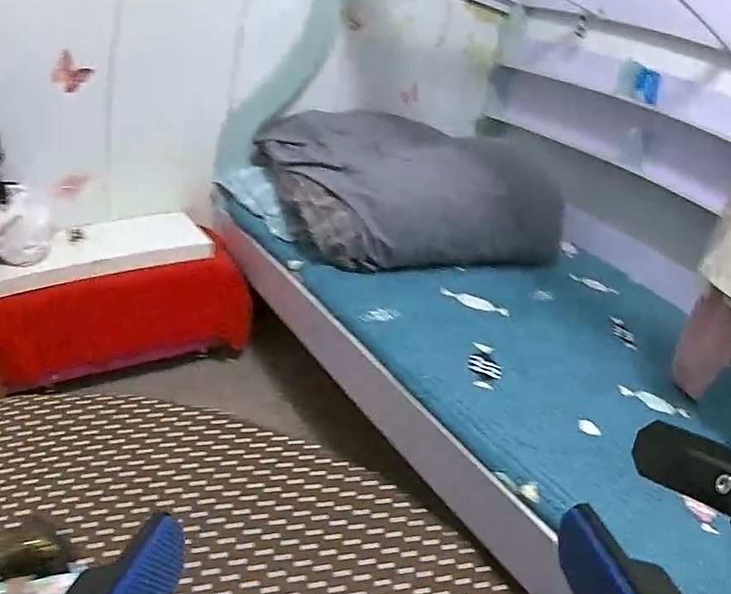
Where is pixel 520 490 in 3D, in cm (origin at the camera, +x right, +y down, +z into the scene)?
(24.3, 29.4, 72.8)

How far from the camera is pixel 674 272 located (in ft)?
5.164

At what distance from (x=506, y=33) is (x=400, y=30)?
553 mm

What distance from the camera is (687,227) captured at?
1506 millimetres

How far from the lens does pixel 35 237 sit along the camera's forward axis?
46.81 inches

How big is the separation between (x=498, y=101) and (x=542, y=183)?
0.765 meters

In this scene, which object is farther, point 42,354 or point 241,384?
point 241,384

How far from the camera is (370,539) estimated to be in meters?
0.285

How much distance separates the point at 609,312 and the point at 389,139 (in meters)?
0.859

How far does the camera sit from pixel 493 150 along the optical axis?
1.543 metres

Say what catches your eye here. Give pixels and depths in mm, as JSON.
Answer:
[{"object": "red-sided bench", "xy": [114, 311], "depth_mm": 1284}, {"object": "folded grey duvet", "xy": [405, 193], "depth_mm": 1309}, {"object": "blue mattress", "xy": [531, 384], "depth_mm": 984}, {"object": "dark wrapper", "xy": [18, 547], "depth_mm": 211}]

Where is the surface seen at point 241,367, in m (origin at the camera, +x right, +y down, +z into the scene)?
(-0.396, 0.219, 1.583)

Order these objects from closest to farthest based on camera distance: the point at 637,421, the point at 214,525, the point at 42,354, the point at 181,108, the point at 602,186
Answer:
1. the point at 214,525
2. the point at 637,421
3. the point at 42,354
4. the point at 181,108
5. the point at 602,186

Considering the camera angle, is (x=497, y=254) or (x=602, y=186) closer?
(x=497, y=254)

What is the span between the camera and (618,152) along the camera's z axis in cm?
163.9

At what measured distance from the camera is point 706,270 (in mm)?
826

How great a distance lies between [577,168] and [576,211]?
6.75 inches

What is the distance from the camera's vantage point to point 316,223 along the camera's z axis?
1.249 meters
